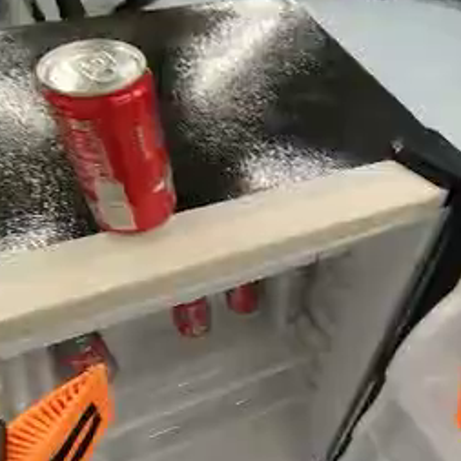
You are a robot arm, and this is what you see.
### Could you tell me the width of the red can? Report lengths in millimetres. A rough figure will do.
56

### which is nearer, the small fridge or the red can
red can

